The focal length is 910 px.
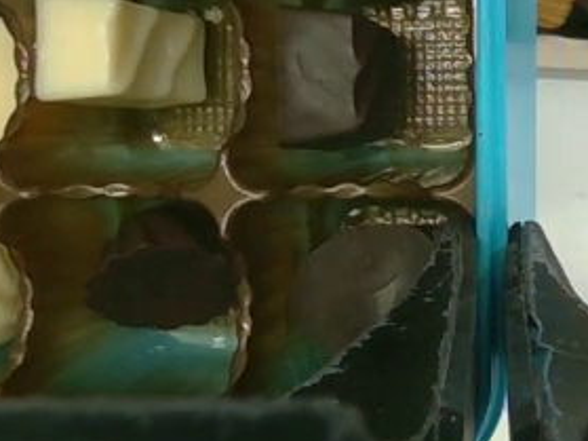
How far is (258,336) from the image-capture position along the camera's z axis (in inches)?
6.76

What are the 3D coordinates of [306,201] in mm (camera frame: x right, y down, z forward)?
(3, -4, 168)

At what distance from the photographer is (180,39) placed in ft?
0.59

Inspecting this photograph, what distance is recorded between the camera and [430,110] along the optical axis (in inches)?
6.55

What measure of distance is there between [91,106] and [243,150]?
0.03 m

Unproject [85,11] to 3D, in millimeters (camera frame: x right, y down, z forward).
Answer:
(-36, -37, 170)

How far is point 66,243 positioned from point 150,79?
0.03 m

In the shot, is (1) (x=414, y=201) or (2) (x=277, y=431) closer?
(2) (x=277, y=431)

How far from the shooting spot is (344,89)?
162mm

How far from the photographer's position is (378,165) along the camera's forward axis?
0.17 meters

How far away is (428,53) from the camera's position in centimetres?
16.6

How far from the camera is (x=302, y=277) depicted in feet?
0.55

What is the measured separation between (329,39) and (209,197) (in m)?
0.04

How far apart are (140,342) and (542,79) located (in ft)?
0.60

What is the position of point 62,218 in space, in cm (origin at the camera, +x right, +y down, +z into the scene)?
(-4.1, -0.1, 18.2)

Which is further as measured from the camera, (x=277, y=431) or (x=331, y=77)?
(x=331, y=77)

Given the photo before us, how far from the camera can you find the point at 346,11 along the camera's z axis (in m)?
0.16

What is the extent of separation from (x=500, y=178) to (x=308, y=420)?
96 millimetres

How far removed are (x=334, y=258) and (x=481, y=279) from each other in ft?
0.15

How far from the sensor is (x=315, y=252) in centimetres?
16.6
